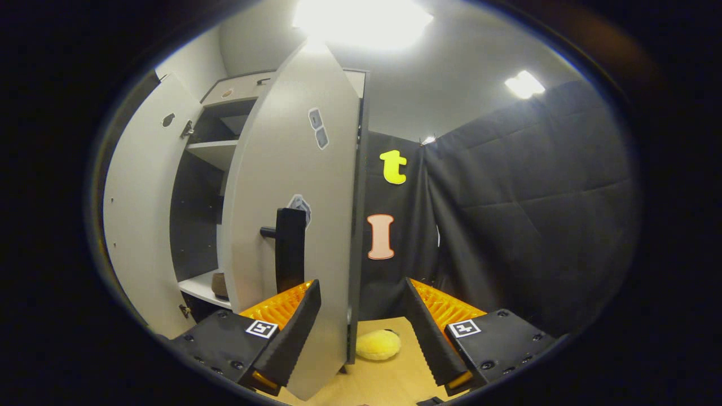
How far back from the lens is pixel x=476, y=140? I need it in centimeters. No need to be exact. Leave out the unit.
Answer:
78
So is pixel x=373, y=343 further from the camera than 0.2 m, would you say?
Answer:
Yes.
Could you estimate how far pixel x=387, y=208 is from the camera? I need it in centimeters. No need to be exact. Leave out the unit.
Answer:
109
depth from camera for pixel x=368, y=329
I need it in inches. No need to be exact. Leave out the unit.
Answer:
28
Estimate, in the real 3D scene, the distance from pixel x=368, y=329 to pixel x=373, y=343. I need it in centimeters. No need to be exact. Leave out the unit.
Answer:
28
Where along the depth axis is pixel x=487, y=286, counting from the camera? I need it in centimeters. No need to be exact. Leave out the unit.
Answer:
61
